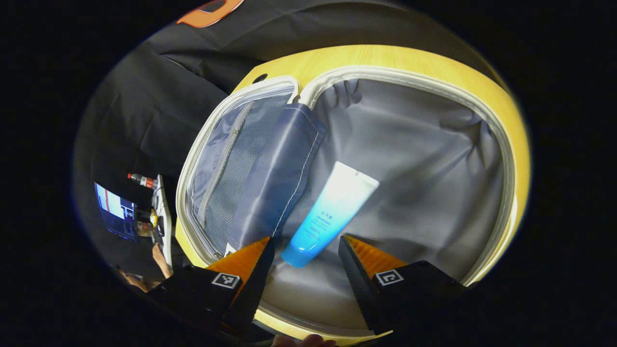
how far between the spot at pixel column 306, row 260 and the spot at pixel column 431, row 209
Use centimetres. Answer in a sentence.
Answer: In the real scene, the spot at pixel column 306, row 260 and the spot at pixel column 431, row 209 are separated by 13.5 centimetres, point to point.
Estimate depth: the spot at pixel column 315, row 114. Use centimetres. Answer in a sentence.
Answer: The z-distance from the camera to the spot at pixel column 315, row 114 is 13.6 centimetres.
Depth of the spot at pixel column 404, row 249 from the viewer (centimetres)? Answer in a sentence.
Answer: The distance from the camera to the spot at pixel column 404, row 249 is 10.6 centimetres.
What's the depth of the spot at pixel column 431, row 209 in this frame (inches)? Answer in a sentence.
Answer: From the lens, the spot at pixel column 431, row 209 is about 4.2 inches away.
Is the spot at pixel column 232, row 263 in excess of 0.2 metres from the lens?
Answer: no
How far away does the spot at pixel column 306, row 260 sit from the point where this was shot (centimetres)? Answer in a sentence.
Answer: The spot at pixel column 306, row 260 appears at a camera distance of 12.7 centimetres.
